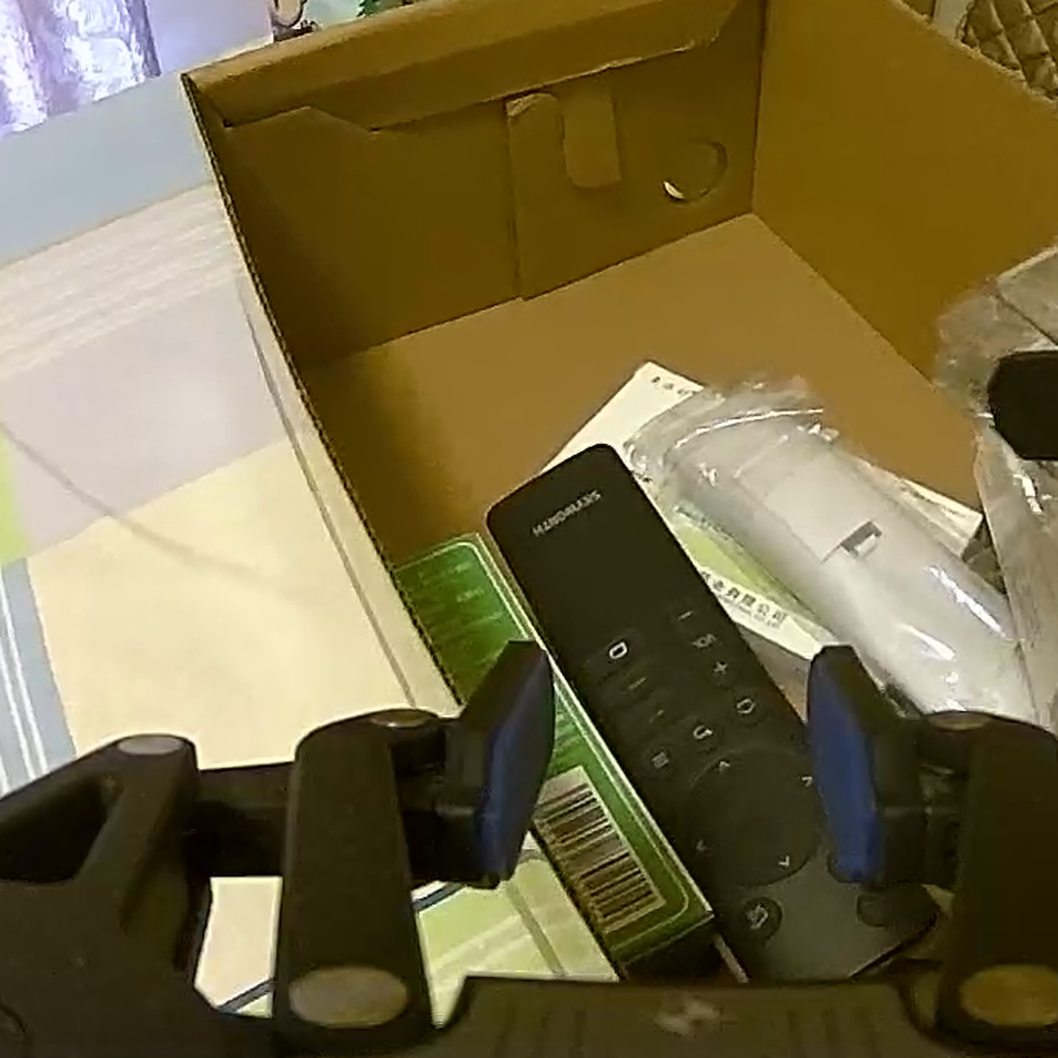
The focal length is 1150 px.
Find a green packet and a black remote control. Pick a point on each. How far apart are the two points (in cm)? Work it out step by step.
Green packet: at (648, 917), depth: about 21.0 cm
Black remote control: at (665, 674), depth: about 25.2 cm
Offset in the image plane: about 4.0 cm
Depth offset = 25.2 - 21.0 = 4.2 cm
Total distance = sqrt(offset in the image plane^2 + depth offset^2) = sqrt(4.0^2 + 4.2^2) = 5.8 cm
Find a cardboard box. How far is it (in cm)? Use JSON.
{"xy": [716, 162], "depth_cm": 43.8}
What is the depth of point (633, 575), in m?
0.271
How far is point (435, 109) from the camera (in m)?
0.351
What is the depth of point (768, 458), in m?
0.314
